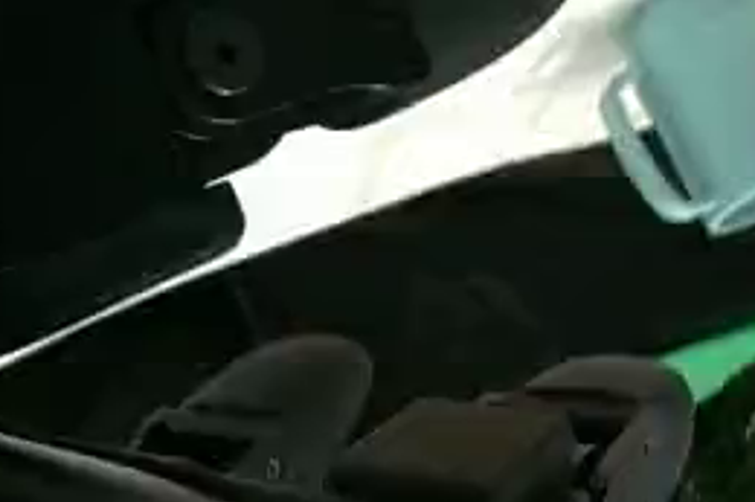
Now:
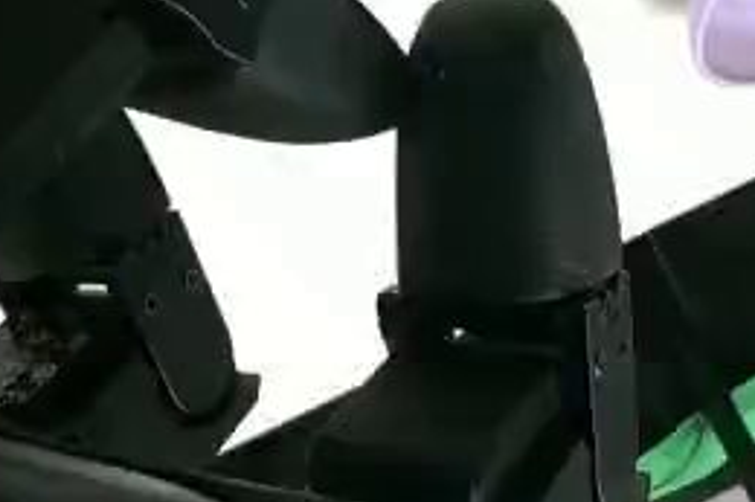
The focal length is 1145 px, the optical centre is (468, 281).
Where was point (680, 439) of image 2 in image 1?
out of view
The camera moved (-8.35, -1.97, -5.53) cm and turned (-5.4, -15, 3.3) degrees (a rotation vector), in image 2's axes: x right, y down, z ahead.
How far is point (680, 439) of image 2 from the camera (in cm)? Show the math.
Match in image 1: out of view, so can't triangulate
Estimated depth ≈ 89.3 cm
